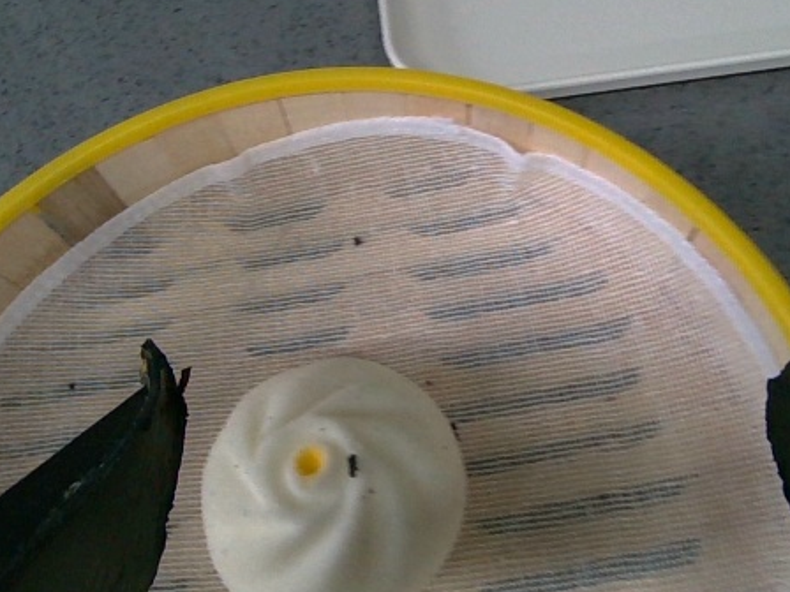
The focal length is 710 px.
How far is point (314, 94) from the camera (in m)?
0.186
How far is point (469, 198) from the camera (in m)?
0.198
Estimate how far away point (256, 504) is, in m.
0.135
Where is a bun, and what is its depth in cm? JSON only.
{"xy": [334, 497], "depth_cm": 13.3}
